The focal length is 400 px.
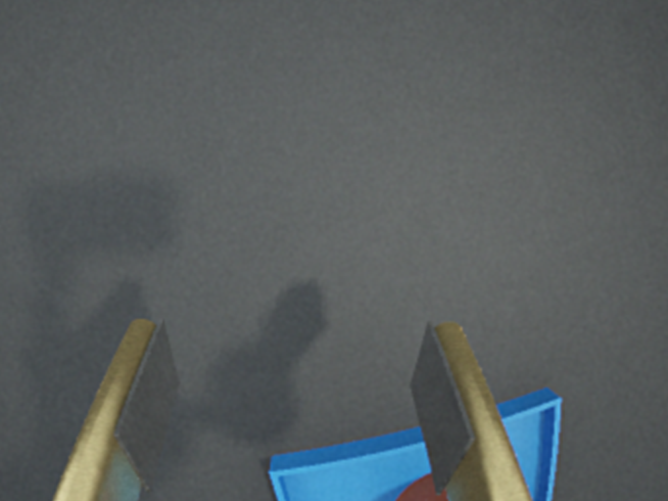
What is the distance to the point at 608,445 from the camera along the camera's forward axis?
0.185 metres

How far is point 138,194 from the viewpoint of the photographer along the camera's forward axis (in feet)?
0.513

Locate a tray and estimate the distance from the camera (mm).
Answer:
(369, 494), 172 mm

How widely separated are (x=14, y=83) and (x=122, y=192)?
0.315ft

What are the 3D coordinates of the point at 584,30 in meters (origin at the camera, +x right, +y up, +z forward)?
(0.138, 0.119, 0.164)

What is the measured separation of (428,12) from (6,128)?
0.215 m

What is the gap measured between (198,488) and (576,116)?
26.8 centimetres

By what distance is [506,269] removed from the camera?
0.557 feet

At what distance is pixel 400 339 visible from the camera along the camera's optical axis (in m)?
0.169

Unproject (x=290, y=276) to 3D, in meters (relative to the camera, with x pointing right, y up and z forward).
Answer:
(-0.018, -0.011, 0.164)

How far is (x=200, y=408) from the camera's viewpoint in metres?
0.166

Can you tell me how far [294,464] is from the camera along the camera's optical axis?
16.0 centimetres

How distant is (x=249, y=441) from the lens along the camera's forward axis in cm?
16.9

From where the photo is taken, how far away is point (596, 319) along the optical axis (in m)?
0.176
